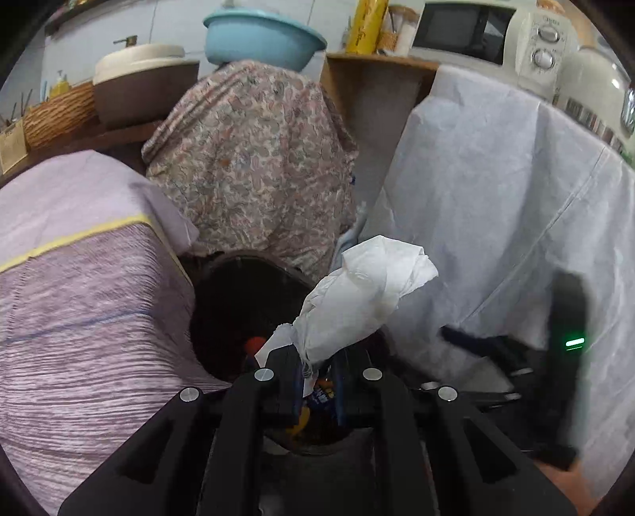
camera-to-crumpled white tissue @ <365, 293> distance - 0.091 metres
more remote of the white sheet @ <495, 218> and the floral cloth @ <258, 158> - the floral cloth
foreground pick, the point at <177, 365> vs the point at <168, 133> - the point at <177, 365>
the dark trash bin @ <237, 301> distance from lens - 0.420 metres
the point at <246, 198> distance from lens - 0.564 metres
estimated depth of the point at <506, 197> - 0.251 metres
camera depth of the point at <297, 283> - 0.366 metres
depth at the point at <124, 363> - 0.085 metres
